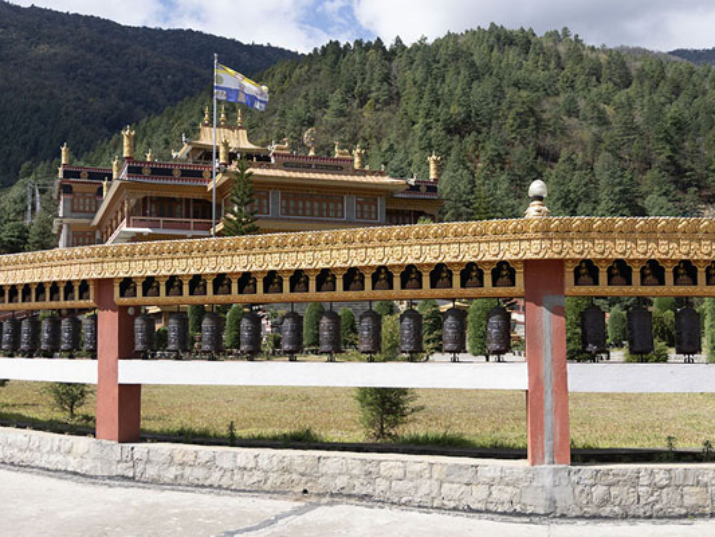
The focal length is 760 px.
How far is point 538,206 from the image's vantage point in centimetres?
767

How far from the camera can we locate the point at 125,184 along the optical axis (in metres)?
36.2

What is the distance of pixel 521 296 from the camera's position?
784 centimetres

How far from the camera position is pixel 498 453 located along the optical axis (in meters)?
9.64

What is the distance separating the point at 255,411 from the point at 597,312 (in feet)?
33.2

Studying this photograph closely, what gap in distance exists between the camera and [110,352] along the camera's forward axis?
9518 mm

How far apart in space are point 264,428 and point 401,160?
208ft

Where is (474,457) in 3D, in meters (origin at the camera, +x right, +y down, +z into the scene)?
(1.46, 2.36, 9.52)

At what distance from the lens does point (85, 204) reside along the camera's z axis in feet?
163

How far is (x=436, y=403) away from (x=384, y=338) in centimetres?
249

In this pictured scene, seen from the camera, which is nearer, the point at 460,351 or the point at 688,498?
the point at 688,498

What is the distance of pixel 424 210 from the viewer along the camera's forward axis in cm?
4737

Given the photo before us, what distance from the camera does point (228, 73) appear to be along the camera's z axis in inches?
974

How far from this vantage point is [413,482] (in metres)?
7.85

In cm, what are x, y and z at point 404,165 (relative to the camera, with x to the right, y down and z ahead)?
(460, -1005, 7443)

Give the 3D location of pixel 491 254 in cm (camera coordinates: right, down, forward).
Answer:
(136, -14, 768)

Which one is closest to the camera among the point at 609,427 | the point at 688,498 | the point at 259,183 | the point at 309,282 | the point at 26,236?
the point at 688,498

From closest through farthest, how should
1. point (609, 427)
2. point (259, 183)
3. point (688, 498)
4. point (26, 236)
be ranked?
point (688, 498) < point (609, 427) < point (259, 183) < point (26, 236)

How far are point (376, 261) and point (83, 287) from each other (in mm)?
4477

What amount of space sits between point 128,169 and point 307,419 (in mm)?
24011

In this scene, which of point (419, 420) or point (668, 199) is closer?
point (419, 420)

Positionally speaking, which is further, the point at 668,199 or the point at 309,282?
the point at 668,199

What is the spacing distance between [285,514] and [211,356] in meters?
3.05
